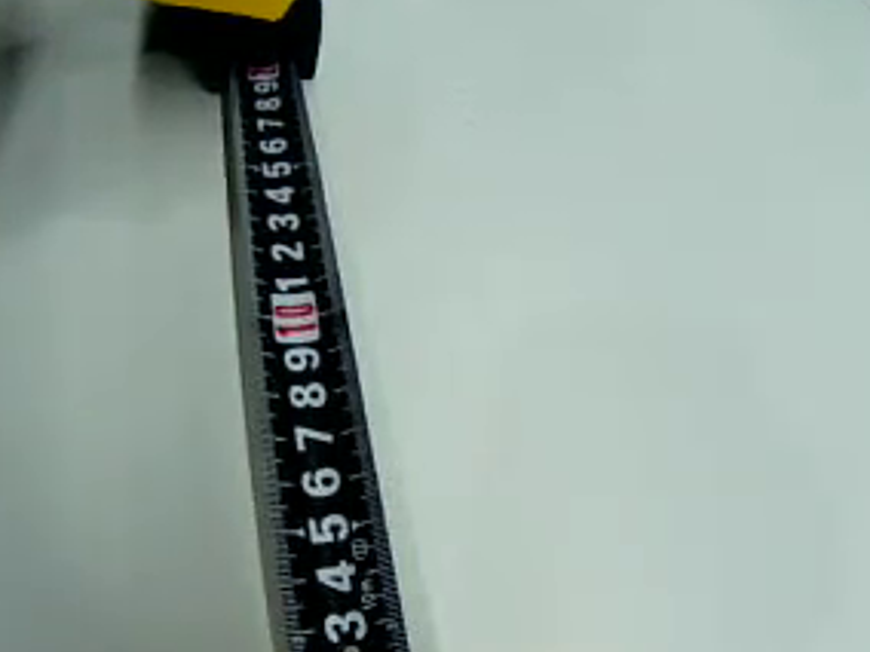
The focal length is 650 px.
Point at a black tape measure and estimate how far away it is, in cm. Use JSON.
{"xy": [329, 552], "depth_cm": 12.5}
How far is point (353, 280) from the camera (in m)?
0.165
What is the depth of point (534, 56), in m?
0.201
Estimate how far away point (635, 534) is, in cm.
13.8
